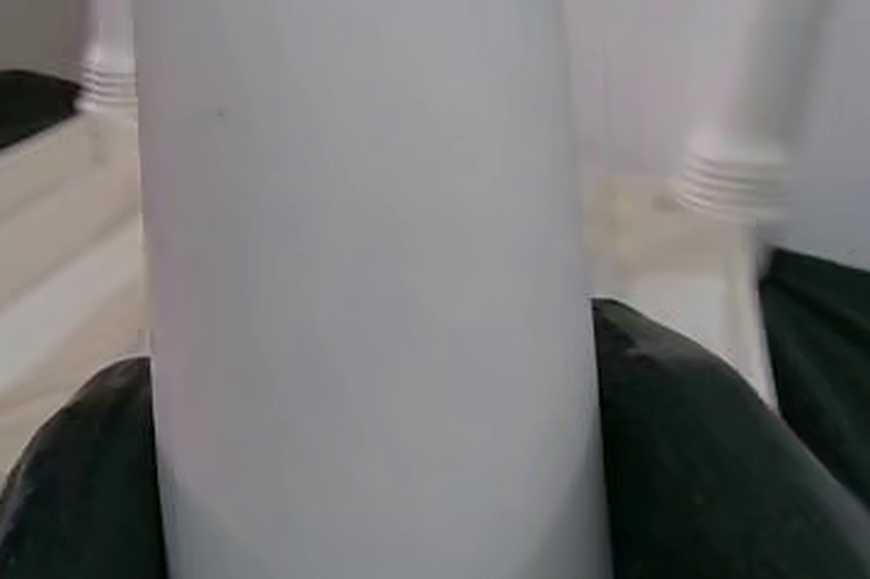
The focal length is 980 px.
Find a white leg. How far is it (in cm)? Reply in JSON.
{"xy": [376, 374], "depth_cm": 6.7}
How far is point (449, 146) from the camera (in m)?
0.069
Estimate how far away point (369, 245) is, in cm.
6.8
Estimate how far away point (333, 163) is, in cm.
6.8
